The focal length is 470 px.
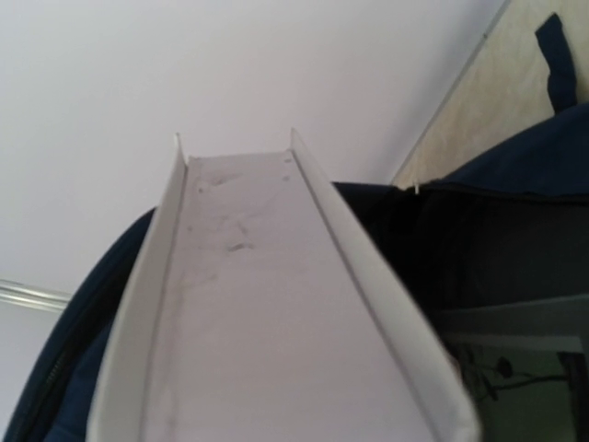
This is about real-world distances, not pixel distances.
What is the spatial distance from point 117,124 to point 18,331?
18.89 inches

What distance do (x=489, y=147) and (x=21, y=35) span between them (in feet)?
1.569

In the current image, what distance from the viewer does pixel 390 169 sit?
1.921ft

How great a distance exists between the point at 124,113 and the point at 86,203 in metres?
0.174

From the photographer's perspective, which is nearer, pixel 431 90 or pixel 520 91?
pixel 520 91

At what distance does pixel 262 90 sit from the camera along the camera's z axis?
499 mm

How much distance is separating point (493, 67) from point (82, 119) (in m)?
0.450

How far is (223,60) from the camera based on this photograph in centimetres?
47.1

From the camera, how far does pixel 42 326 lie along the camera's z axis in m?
0.785

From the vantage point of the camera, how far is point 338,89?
49.8 cm

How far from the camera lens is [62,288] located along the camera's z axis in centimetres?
79.0

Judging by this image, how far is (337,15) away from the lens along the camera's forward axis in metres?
0.434

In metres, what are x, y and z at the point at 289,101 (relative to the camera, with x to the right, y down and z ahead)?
(-0.001, -0.132, 0.510)

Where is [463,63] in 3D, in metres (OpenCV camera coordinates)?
(0.185, -0.168, 0.470)

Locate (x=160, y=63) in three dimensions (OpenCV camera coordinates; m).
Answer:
(-0.137, -0.166, 0.473)

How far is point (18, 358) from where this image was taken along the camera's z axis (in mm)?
731

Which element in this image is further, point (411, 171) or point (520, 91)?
point (411, 171)

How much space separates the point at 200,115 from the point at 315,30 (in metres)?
0.164

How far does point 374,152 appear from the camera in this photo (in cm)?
56.5

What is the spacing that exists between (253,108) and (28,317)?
597 mm
